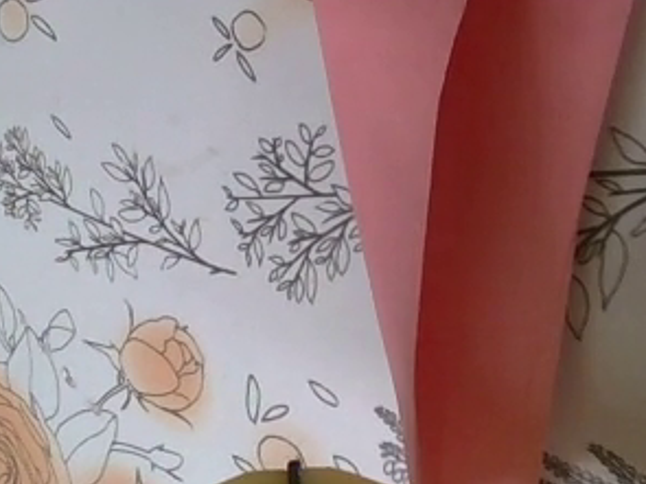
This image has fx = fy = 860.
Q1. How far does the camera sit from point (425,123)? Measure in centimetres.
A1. 10.2 cm

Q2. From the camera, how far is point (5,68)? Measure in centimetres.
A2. 14.9 cm

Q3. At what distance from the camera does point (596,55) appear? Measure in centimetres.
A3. 9.2 cm

